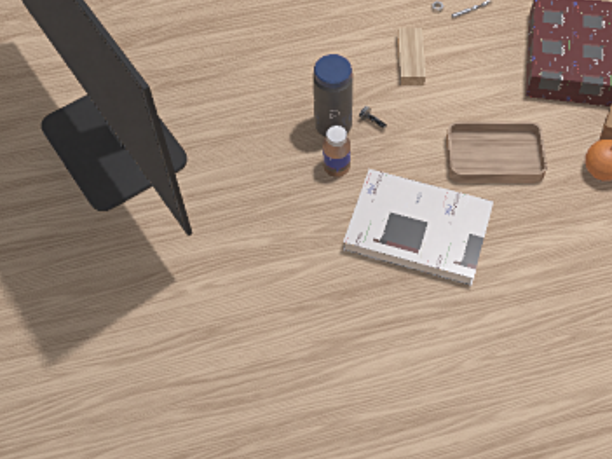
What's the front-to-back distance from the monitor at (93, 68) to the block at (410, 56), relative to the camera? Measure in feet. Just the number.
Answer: 1.0
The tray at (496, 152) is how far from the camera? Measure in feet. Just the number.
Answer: 4.7
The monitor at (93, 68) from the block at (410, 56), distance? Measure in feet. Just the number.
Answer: 1.8
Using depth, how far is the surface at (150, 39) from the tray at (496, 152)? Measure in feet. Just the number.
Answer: 2.1
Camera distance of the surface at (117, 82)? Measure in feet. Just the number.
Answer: 3.6
